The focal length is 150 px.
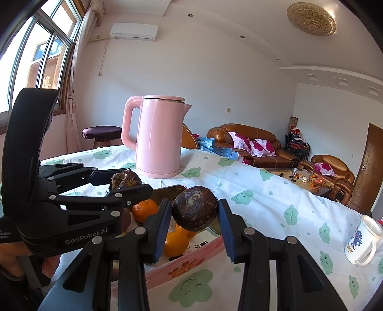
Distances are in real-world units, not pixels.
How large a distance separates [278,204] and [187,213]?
333mm

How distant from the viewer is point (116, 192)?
118 millimetres

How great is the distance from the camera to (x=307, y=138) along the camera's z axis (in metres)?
3.27

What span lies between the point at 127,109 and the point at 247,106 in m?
3.17

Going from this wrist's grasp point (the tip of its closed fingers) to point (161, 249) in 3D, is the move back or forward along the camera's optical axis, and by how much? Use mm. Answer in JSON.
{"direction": "back", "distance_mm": 54}

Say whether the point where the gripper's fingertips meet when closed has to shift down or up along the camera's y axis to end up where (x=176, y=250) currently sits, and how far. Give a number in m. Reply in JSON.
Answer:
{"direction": "down", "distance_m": 0.080}

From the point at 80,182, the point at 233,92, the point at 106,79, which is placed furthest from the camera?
the point at 233,92

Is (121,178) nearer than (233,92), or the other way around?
(121,178)

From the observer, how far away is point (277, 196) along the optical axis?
0.35m

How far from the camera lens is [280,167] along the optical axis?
100.49 inches

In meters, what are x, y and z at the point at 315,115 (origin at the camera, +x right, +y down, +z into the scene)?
(3.486, -1.389, 2.933)

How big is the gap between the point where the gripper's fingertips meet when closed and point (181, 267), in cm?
9.2

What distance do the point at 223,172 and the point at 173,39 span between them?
8.942 ft

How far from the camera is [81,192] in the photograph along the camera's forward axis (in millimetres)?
263

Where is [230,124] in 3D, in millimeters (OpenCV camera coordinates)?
(744, -805, 2819)

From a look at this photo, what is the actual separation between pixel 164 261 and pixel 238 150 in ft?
7.07

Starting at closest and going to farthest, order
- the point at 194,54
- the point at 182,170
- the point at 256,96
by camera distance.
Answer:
the point at 182,170 < the point at 194,54 < the point at 256,96

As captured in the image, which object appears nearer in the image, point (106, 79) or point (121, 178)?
point (121, 178)

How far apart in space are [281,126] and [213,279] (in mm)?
4424

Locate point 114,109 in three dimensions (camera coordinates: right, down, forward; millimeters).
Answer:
(-1292, -896, 2041)

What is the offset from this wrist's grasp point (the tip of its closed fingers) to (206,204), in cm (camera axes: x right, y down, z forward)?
(0.9, -0.5, -1.9)

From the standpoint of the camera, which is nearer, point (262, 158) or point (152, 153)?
point (152, 153)

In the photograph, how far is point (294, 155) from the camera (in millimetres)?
2979

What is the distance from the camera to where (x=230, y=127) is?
2723mm

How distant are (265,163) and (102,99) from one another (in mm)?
2974

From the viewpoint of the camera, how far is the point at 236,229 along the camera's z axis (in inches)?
3.14

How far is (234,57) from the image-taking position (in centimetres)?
242.5
